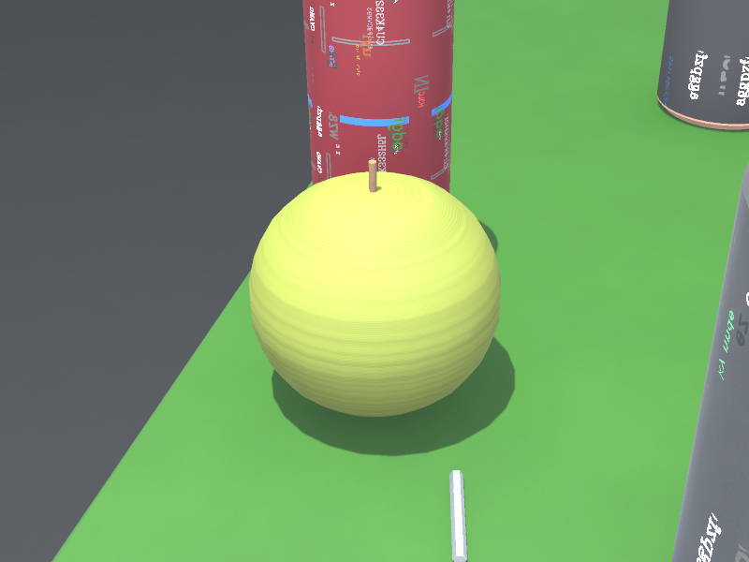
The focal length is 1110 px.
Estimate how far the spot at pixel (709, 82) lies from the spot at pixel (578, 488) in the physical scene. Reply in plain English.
distance from the spot at pixel (578, 488) to the spot at pixel (709, 82) is roughly 277mm
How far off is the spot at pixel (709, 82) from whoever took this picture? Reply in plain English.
From the lens, the spot at pixel (709, 82) is about 546mm away.
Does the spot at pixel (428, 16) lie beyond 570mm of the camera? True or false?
false
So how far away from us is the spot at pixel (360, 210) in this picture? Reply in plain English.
In camera coordinates, the spot at pixel (360, 210) has a depth of 341mm.
